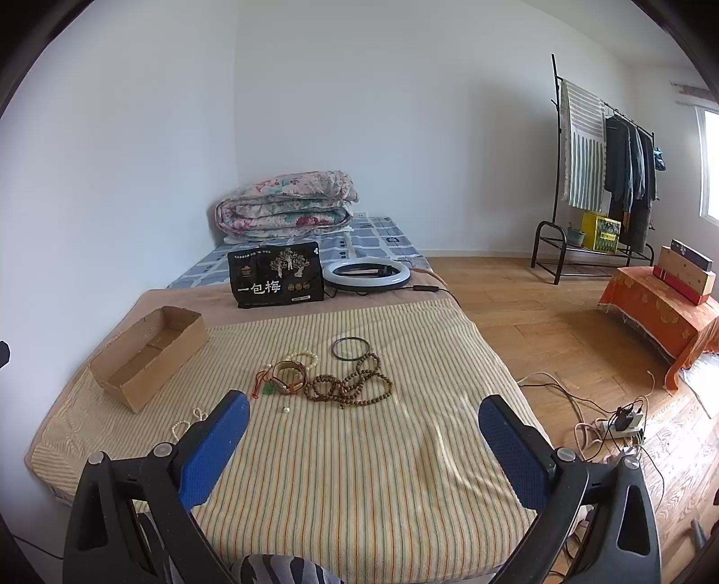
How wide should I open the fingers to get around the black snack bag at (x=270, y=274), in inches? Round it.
6 inches
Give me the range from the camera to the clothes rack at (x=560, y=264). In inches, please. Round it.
58 inches
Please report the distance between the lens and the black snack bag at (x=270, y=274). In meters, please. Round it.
0.66 meters
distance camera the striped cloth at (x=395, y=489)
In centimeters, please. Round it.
27 centimeters
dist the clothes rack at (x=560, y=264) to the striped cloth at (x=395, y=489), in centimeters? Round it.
184 centimeters
